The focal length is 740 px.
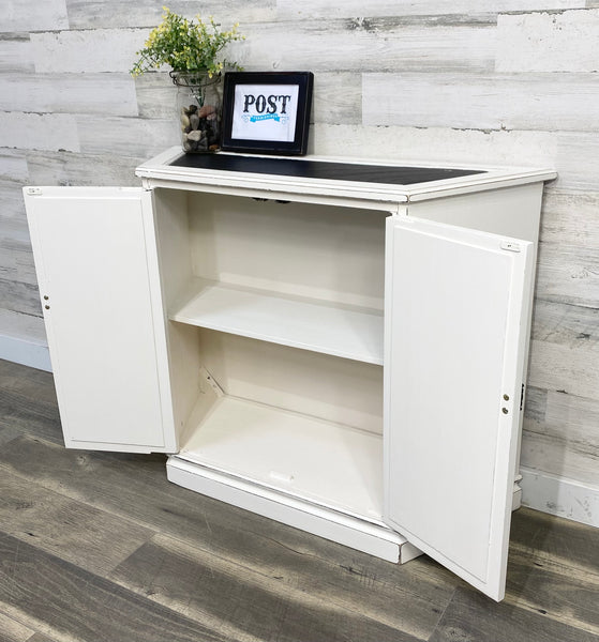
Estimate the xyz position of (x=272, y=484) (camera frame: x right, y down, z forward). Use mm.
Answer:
(-68, 417, 1882)

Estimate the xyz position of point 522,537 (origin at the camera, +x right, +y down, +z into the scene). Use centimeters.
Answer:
(54, 52, 178)

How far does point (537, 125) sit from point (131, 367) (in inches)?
45.6

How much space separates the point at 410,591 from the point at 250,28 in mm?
1429

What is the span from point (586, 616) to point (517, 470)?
0.42 meters

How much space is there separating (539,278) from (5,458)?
1.60m

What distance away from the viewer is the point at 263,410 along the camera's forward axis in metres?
2.22

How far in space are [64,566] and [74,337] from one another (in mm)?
580

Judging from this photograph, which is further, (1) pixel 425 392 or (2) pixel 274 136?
(2) pixel 274 136

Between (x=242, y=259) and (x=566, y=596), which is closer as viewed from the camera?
(x=566, y=596)

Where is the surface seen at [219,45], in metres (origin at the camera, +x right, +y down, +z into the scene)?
(-0.21, -0.72, 1.92)

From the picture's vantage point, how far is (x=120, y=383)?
1966 mm

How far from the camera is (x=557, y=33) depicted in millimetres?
1521

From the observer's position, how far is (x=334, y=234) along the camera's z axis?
191cm

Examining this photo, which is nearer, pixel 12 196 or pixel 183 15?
pixel 183 15

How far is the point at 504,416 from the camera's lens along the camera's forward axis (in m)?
1.32

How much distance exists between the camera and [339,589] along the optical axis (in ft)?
5.32

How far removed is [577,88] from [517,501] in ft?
3.31

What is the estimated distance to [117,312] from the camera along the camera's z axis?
1896 millimetres

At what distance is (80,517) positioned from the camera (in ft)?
6.28

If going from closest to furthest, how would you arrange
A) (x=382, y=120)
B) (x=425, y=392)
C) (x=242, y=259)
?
(x=425, y=392) → (x=382, y=120) → (x=242, y=259)

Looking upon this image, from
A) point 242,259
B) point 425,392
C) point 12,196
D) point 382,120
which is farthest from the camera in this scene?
point 12,196

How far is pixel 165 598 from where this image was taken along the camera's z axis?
1617 millimetres
